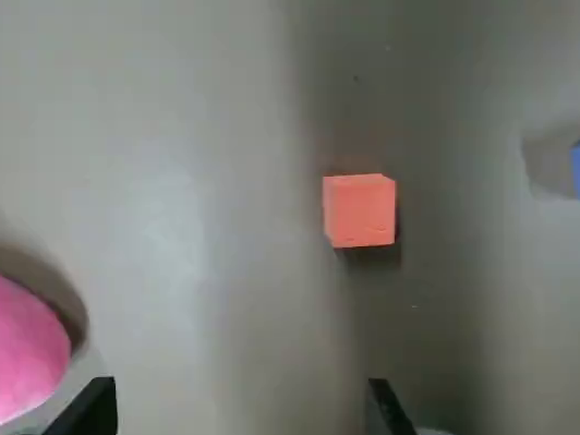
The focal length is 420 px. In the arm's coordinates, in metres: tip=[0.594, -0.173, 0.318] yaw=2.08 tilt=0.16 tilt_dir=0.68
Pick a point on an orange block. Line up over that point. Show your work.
Orange block: pixel (359, 203)
Where the gripper would land: (254, 211)
Gap right in the picture ≈ 0.099 m
Gap up in the picture ≈ 0.020 m
Picture right, in the arm's axes = (cos(yaw), sin(yaw)) = (cos(2.08), sin(2.08)) = (-0.487, 0.873)
Picture up, in the arm's axes = (-sin(yaw), cos(yaw)) = (-0.873, -0.487)
Move = gap right × picture right + gap up × picture up = 0.099 × (-0.487, 0.873) + 0.020 × (-0.873, -0.487) = (-0.066, 0.077) m
Goal = tip + move = (0.594, -0.173) + (-0.066, 0.077) = (0.528, -0.096) m
Length of the move = √((-0.066)² + 0.077²) = 0.101 m
Lined up to begin with (within 0.02 m)? 0.101 ≥ 0.02, so no
